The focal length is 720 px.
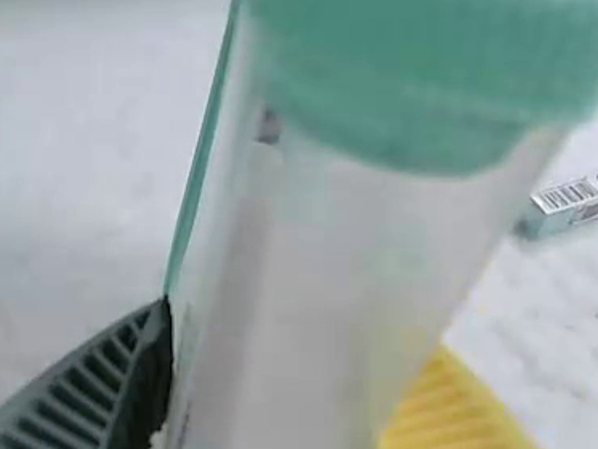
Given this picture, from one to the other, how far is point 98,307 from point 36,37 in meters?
0.182

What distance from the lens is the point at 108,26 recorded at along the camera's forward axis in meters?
0.396

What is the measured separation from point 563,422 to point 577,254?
85 millimetres

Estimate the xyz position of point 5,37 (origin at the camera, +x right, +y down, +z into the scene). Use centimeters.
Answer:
(-16.1, -10.2, 37.7)

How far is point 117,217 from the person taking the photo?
1.014 ft

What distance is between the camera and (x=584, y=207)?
0.340m

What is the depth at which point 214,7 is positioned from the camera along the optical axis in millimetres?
422

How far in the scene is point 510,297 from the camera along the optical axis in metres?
0.312

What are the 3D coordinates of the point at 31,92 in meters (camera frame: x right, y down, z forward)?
(-0.136, -0.067, 0.352)

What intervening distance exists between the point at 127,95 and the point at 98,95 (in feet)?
0.048

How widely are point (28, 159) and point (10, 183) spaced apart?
1.6 cm

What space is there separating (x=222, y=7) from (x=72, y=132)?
0.137 meters

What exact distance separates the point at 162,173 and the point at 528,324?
168 millimetres

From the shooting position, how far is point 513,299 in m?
0.312

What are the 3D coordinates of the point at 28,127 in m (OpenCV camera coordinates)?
(-0.131, -0.047, 0.336)

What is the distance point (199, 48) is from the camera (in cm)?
39.4

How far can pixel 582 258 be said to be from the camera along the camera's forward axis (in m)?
0.332

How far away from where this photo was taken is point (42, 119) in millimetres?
341
